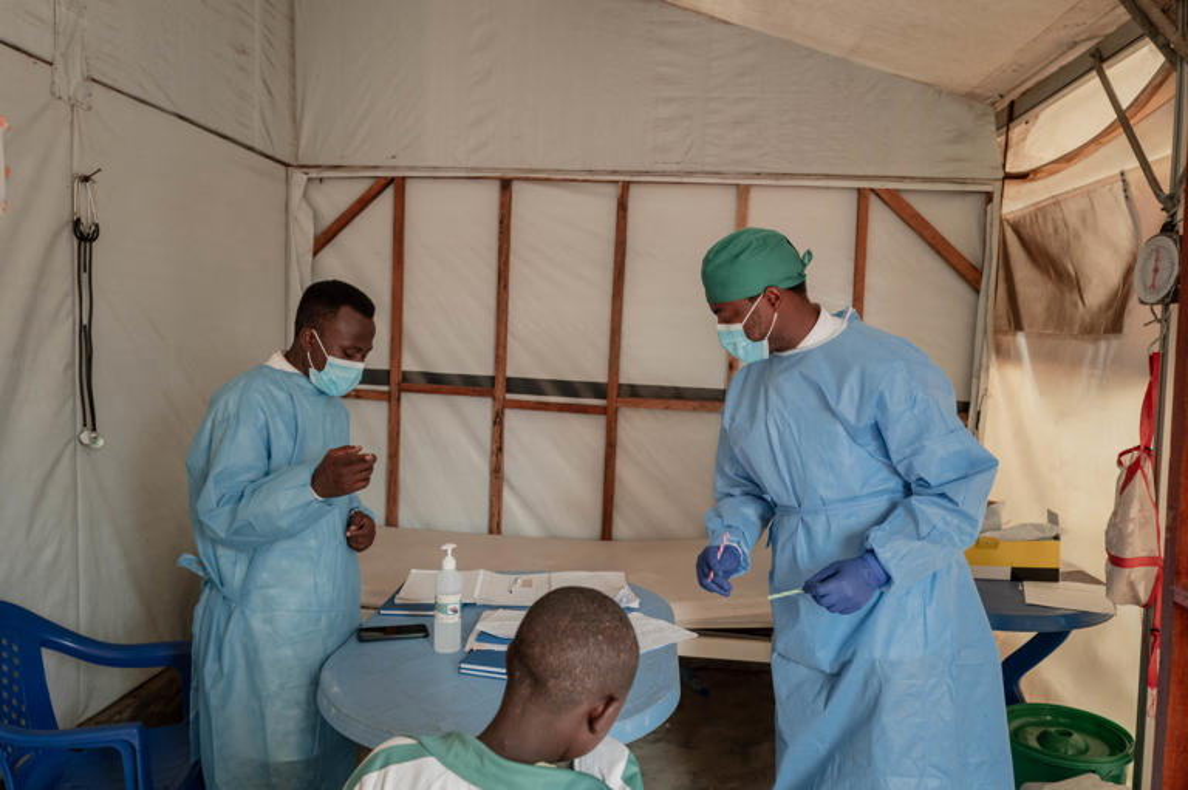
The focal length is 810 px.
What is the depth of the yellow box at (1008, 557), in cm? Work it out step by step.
Endpoints: (965, 557), (1061, 559)
Physical span ~ 31.6 cm
Apparent span = sqrt((1061 - 965)**2 + (559 - 557)**2) = 96 px
Distance from the camera = focal length * physical span / apparent span = 810 * 31.6 / 96 = 266.6 cm
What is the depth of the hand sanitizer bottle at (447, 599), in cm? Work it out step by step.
Endpoints: (447, 543), (447, 654)
Physical span ~ 24.6 cm
Apparent span = 654 - 543 = 111 px
Distance from the camera = focal length * physical span / apparent span = 810 * 24.6 / 111 = 179.5 cm
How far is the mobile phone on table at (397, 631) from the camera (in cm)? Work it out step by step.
Endpoints: (356, 634), (428, 630)
Physical span ~ 16.9 cm
Apparent span = sqrt((428 - 356)**2 + (634 - 630)**2) = 72 px
Distance from the camera = focal length * physical span / apparent span = 810 * 16.9 / 72 = 190.1 cm
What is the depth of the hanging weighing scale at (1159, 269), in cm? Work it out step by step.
Endpoints: (1157, 233), (1157, 305)
Physical span ~ 19.4 cm
Apparent span = 305 - 233 = 72 px
Distance from the camera = focal length * physical span / apparent span = 810 * 19.4 / 72 = 218.2 cm
